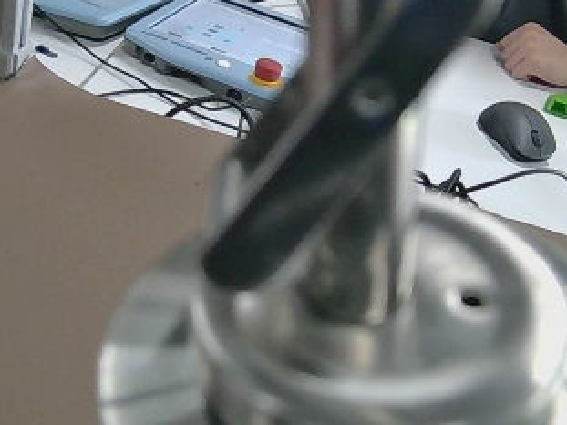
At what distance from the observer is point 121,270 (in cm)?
47.5

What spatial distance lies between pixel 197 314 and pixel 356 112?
0.154 ft

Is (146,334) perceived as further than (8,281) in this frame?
No

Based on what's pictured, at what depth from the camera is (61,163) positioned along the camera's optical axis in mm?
544

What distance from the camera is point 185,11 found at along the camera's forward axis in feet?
3.301

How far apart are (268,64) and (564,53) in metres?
0.486

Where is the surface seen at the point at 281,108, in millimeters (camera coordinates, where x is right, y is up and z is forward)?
(0, 16, 132)

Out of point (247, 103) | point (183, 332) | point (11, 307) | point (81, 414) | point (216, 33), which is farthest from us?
point (216, 33)

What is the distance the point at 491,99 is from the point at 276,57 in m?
0.302

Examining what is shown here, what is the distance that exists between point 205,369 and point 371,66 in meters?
0.058

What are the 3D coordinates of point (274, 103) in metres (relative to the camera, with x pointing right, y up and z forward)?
(-0.001, 0.018, 0.134)

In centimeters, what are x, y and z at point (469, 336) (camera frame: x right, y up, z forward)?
(3.0, -2.0, 13.7)

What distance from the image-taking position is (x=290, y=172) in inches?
5.05

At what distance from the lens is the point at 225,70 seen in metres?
0.894

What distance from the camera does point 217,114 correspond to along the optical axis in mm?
851

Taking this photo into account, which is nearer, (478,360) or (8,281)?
(478,360)

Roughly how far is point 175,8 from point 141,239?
0.566 metres

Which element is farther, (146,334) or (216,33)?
(216,33)

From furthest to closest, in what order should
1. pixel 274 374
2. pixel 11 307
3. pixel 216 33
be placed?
pixel 216 33
pixel 11 307
pixel 274 374

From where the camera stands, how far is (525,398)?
0.129 metres

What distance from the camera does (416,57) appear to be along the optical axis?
0.117 metres

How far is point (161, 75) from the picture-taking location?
0.900m
